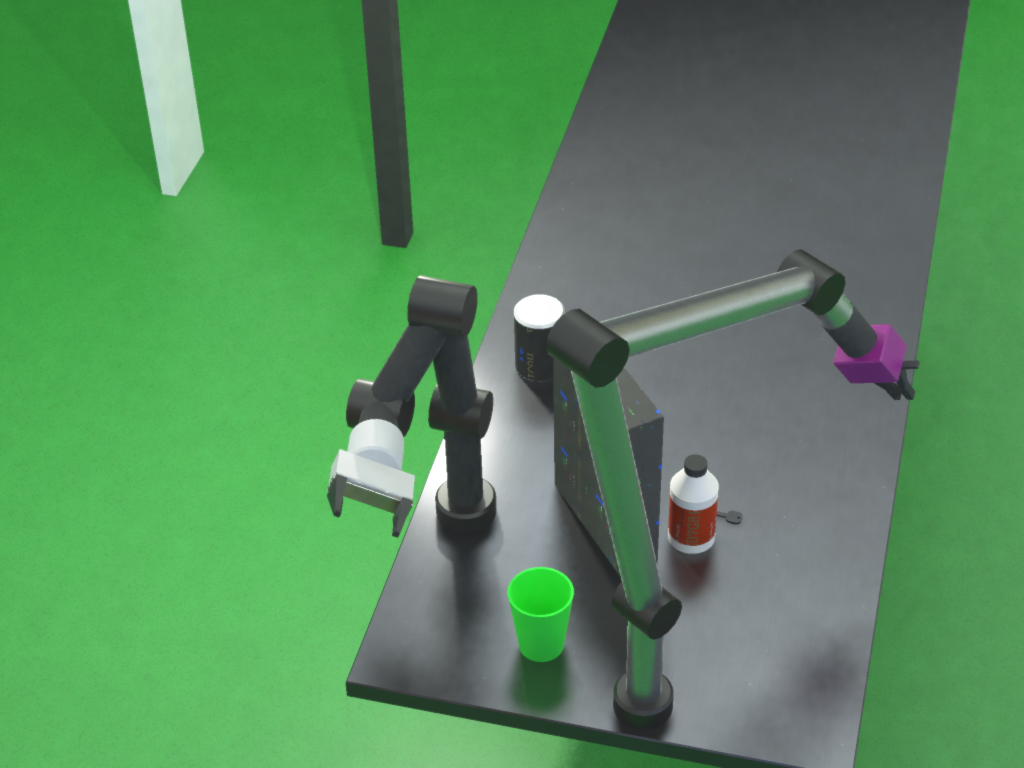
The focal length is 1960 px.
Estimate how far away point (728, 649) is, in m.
2.480
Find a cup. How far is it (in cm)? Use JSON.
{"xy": [540, 611], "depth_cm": 249.3}
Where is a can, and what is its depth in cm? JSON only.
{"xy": [534, 336], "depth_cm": 279.5}
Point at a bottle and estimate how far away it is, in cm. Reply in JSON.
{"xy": [693, 507], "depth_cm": 254.3}
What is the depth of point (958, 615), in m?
3.343
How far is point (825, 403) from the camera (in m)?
2.812
